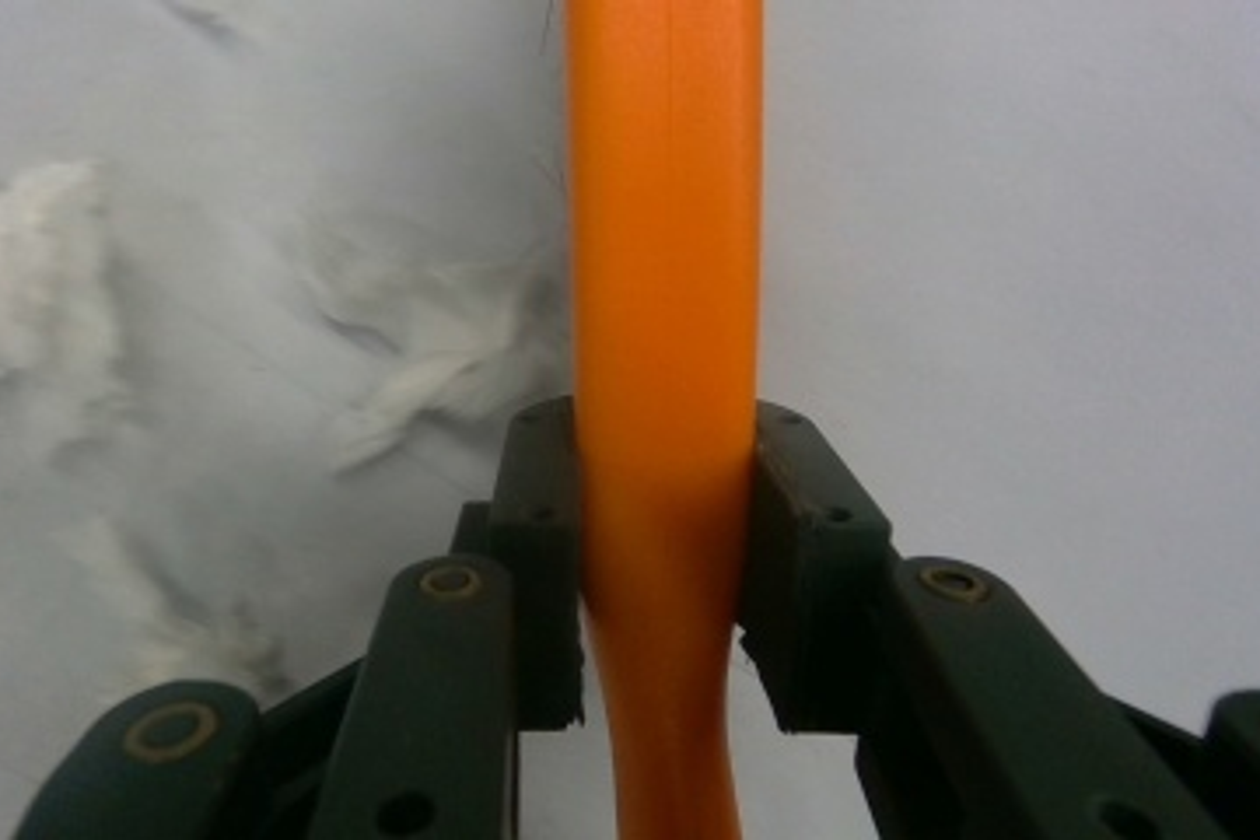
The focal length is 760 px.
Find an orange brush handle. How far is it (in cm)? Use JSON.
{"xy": [663, 54], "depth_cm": 8.0}
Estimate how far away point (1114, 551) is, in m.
0.17
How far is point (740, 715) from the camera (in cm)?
16.0
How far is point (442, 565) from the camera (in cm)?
7.5
